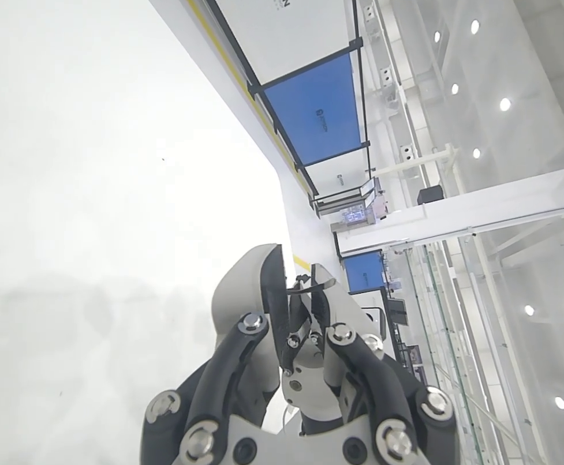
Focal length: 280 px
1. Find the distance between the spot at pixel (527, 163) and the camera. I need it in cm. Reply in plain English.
The distance between the lens and the spot at pixel (527, 163) is 430 cm.
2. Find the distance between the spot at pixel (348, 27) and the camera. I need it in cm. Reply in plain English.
The distance between the lens and the spot at pixel (348, 27) is 244 cm.
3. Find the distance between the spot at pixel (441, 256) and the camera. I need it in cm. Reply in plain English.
The distance between the lens and the spot at pixel (441, 256) is 560 cm.
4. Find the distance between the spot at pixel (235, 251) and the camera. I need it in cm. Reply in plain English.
The distance between the lens and the spot at pixel (235, 251) is 45 cm.
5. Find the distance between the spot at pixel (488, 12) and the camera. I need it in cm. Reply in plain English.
The distance between the lens and the spot at pixel (488, 12) is 461 cm.
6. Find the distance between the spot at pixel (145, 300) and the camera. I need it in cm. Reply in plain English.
The distance between the lens and the spot at pixel (145, 300) is 26 cm.
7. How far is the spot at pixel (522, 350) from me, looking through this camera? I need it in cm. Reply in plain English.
The distance between the lens and the spot at pixel (522, 350) is 436 cm.
